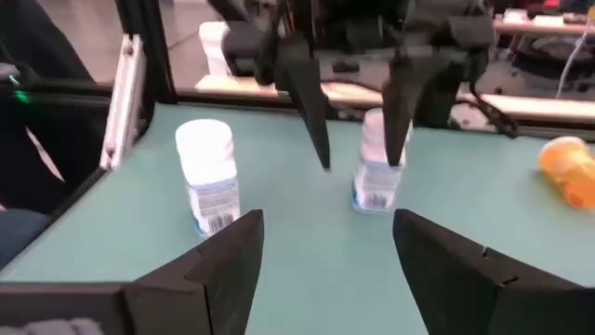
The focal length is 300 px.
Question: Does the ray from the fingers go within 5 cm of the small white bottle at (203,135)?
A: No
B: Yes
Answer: A

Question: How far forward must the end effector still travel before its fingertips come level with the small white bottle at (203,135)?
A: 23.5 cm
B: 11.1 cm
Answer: B

